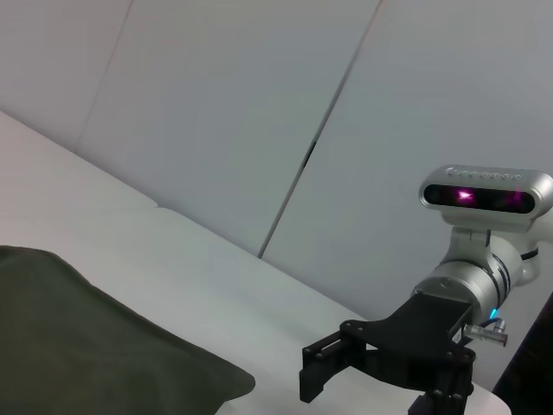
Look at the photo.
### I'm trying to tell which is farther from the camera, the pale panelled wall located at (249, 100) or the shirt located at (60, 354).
The pale panelled wall is further away.

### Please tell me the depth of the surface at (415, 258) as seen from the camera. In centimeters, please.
I'd estimate 84.0 centimeters.

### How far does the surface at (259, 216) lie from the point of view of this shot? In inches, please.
It's about 36.0 inches away.

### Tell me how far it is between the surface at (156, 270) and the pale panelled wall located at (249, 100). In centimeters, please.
I'd say 34.4 centimeters.

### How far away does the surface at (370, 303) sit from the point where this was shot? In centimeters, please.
The depth is 86.9 centimeters.

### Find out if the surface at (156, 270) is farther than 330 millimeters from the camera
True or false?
True.

